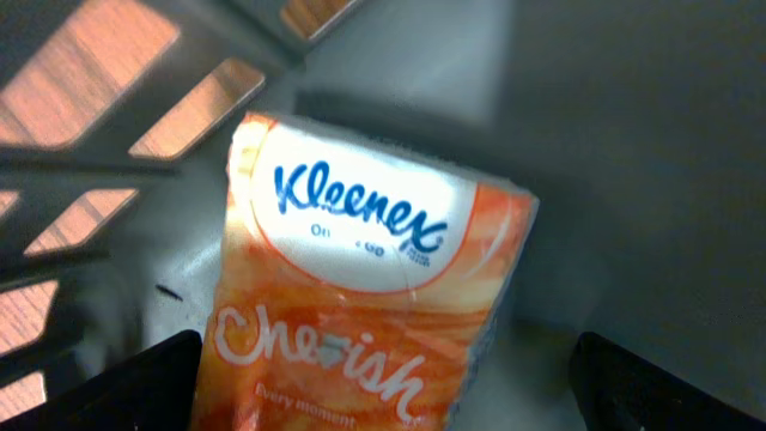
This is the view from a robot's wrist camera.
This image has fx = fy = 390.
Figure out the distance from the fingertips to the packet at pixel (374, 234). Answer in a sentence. The packet at pixel (374, 234) lies roughly 42 mm from the fingertips.
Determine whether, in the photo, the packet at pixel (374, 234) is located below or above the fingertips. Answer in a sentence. In the photo, the packet at pixel (374, 234) is above the fingertips.
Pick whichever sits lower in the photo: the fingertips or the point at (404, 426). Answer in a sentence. In the photo, the point at (404, 426) appears lower than the fingertips.
